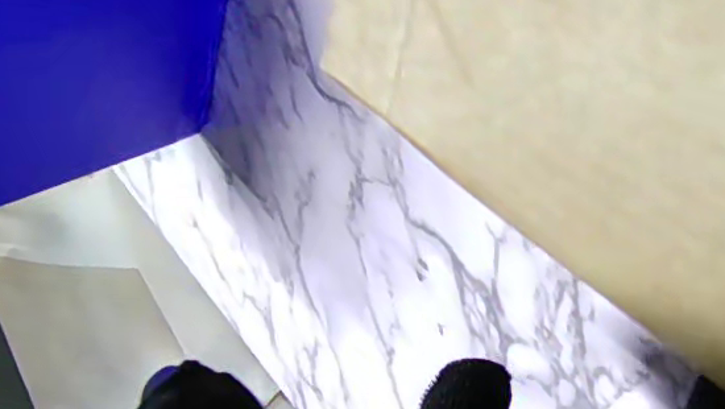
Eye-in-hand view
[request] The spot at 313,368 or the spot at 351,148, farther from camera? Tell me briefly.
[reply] the spot at 313,368
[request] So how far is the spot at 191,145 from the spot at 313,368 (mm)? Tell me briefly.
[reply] 145 mm or so.
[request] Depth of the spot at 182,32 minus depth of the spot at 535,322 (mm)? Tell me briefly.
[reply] Roughly 114 mm.
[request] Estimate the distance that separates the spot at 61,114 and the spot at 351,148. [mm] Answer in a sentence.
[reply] The distance is about 127 mm.
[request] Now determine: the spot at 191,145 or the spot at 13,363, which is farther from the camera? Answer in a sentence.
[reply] That would be the spot at 13,363.
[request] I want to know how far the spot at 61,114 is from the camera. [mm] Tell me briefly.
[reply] 325 mm.
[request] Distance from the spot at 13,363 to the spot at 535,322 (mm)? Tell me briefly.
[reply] Best guess: 682 mm.
